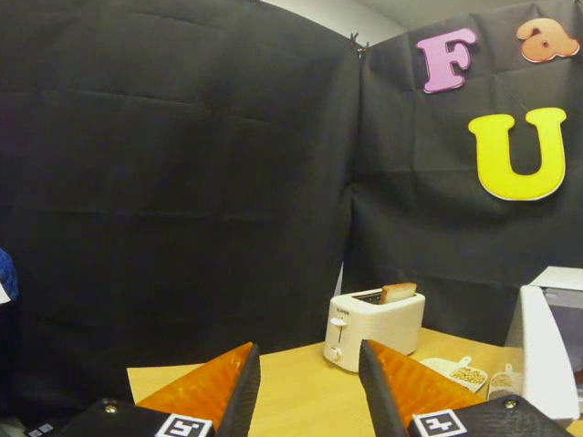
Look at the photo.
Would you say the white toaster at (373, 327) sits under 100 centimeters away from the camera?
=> yes
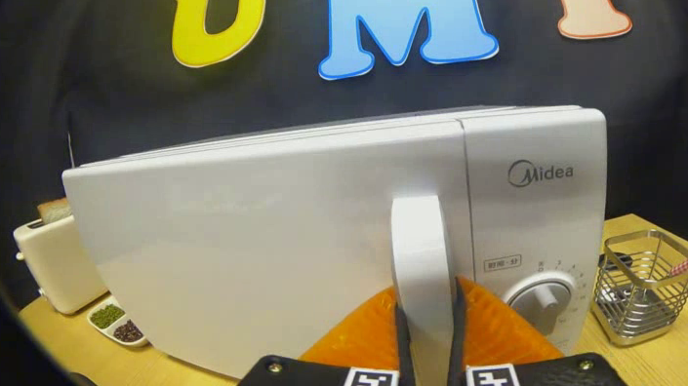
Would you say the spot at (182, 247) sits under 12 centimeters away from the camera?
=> no
